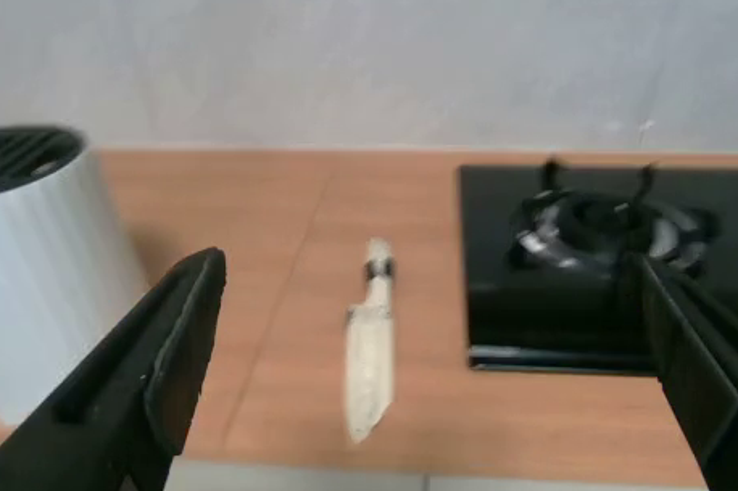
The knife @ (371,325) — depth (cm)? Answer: 49.0 centimeters
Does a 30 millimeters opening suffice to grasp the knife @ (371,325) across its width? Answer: No
